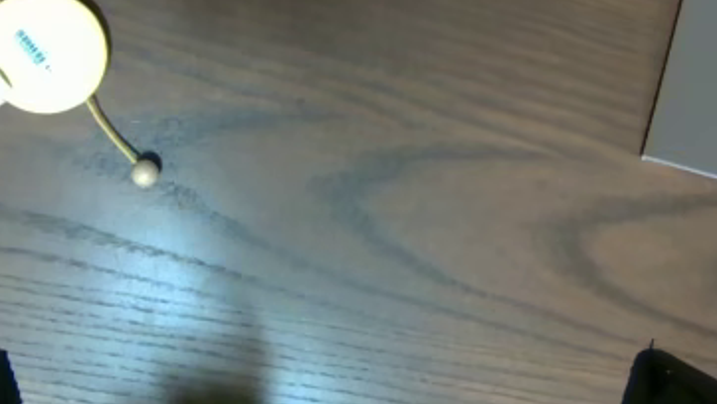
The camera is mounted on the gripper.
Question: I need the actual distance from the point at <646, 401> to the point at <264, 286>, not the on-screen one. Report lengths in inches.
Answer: about 8.7 in

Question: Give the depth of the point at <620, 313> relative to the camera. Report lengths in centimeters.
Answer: about 33.6 cm

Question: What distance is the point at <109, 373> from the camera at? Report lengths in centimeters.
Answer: about 29.4 cm

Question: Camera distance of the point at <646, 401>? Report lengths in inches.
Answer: about 3.7 in

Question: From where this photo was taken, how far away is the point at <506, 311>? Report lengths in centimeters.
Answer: about 32.4 cm

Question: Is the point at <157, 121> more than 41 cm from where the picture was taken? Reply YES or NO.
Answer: NO

